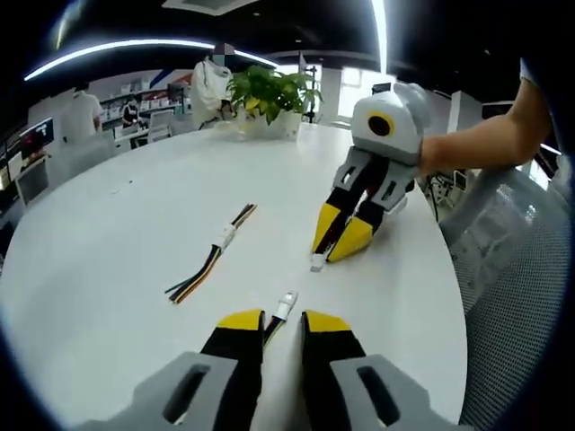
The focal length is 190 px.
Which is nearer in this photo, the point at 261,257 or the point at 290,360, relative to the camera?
the point at 290,360

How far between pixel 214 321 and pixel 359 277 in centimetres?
12.7

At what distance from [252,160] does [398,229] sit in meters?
0.350

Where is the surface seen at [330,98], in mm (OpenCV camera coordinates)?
(1249, -3519, 4428)

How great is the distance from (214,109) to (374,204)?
1.458 m

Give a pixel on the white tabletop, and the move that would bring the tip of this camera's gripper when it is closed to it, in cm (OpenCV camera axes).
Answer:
(135,224), offset (-19.8, -4.8, 7.0)

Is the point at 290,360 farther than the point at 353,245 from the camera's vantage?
No

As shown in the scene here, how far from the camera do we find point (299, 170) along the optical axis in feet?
1.266

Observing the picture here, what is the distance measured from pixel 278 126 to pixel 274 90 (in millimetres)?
146

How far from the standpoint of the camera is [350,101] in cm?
419.4

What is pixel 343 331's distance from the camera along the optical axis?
0.079 meters

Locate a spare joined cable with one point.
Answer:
(213, 253)

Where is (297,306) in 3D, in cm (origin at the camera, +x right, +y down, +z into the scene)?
(0.9, 6.2, 13.1)

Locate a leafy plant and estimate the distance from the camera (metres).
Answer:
(269, 90), 0.569 metres

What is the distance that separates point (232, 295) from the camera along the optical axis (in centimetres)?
13.5

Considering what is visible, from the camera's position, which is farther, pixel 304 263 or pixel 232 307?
pixel 304 263

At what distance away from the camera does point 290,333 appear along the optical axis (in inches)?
4.44

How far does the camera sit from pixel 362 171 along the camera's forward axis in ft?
0.610

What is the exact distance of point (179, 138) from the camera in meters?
0.780

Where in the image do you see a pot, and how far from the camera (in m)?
(274, 126), 0.658 m

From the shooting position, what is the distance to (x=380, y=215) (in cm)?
15.9
